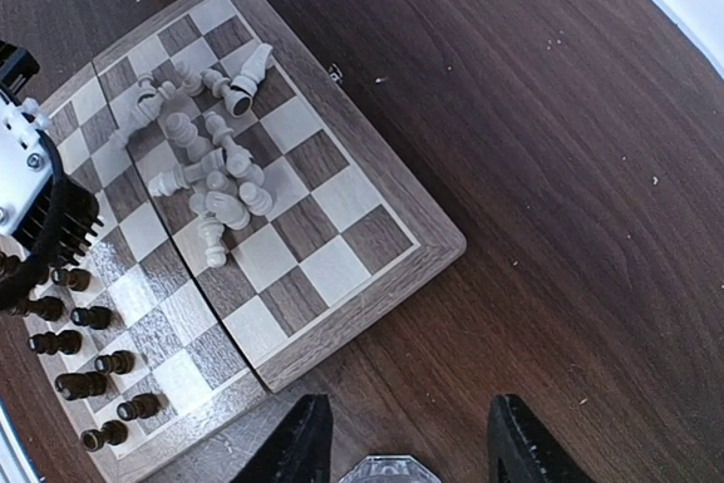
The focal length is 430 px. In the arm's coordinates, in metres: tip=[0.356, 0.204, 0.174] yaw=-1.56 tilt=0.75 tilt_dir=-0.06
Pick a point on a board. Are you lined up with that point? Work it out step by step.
Board: at (353, 236)
Spot straight below the gripper: (391, 367)
Gap right in the picture ≈ -0.022 m
Gap up in the picture ≈ 0.076 m
Picture right, in the arm's axes = (cos(yaw), sin(yaw)) = (cos(-1.56), sin(-1.56)) = (0.011, -1.000)
Picture up, in the arm's axes = (-sin(yaw), cos(yaw)) = (1.000, 0.011)
Move = gap right * picture right + gap up * picture up = -0.022 * (0.011, -1.000) + 0.076 * (1.000, 0.011) = (0.076, 0.023) m
Target = tip + move = (0.356, 0.204) + (0.076, 0.023) = (0.432, 0.227) m
Length of the move = sqrt(0.076^2 + 0.023^2) = 0.079 m
Lined up (within 0.02 m)? 0.079 >= 0.02, so no
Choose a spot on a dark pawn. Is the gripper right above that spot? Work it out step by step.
Dark pawn: at (113, 432)
Spot straight below the gripper: (391, 367)
Gap right in the picture ≈ -0.172 m
Gap up in the picture ≈ -0.053 m
Picture right, in the arm's axes = (cos(yaw), sin(yaw)) = (cos(-1.56), sin(-1.56)) = (0.011, -1.000)
Picture up, in the arm's axes = (-sin(yaw), cos(yaw)) = (1.000, 0.011)
Move = gap right * picture right + gap up * picture up = -0.172 * (0.011, -1.000) + (-0.053) * (1.000, 0.011) = (-0.055, 0.171) m
Target = tip + move = (0.356, 0.204) + (-0.055, 0.171) = (0.301, 0.375) m
Length of the move = sqrt((-0.055)^2 + 0.171^2) = 0.180 m
Lined up (within 0.02 m)? 0.180 >= 0.02, so no
